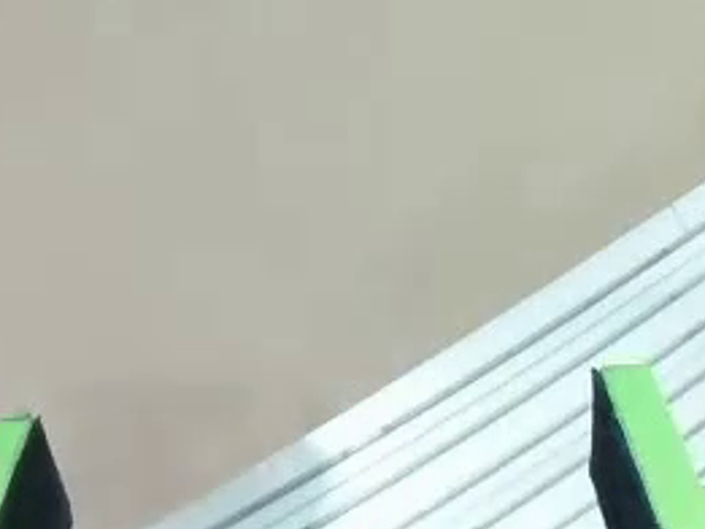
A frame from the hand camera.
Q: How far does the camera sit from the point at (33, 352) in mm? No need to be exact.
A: ~480 millimeters
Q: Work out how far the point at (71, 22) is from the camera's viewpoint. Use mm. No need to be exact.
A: ~499 millimeters
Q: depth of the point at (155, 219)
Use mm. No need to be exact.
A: ~497 millimeters
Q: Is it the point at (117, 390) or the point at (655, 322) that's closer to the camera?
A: the point at (117, 390)
